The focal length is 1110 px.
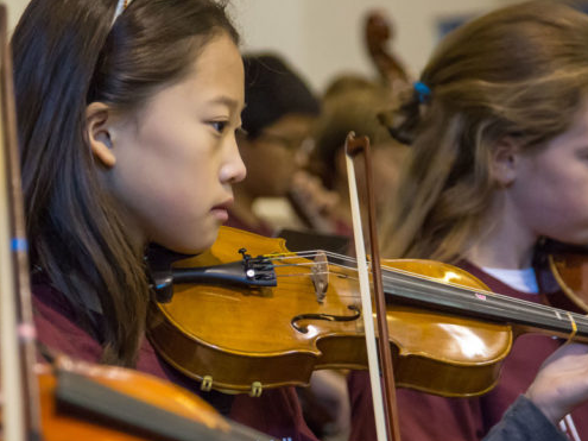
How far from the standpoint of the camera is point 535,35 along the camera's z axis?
5.71 feet

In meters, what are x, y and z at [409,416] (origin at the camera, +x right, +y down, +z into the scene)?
(0.15, 0.25, 1.43)

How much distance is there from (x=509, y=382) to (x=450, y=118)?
1.45 ft

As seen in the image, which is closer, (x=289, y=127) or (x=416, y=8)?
(x=289, y=127)

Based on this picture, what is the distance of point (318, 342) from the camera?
1.28 meters

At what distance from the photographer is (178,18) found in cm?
124

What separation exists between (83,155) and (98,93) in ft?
0.25

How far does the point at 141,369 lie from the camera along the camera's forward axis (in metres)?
1.16

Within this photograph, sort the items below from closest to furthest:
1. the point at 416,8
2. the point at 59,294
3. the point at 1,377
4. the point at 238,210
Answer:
the point at 1,377, the point at 59,294, the point at 238,210, the point at 416,8

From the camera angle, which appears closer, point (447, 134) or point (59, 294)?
point (59, 294)

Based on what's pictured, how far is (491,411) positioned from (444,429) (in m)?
0.11

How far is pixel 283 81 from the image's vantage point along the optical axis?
9.61 feet

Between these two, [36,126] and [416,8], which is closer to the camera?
[36,126]

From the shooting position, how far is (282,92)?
294cm

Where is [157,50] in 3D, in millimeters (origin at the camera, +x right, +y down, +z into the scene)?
(-149, -186, 1208)

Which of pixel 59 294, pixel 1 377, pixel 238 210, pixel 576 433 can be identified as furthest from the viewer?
pixel 238 210

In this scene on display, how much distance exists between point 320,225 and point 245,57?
6.38 ft

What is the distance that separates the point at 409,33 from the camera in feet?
18.3

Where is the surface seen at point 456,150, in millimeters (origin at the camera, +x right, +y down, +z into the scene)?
(252, -109, 1771)

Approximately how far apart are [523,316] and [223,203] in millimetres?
438

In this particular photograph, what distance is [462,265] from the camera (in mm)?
1693

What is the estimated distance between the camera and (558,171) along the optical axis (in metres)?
1.67

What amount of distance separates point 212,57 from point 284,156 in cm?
174
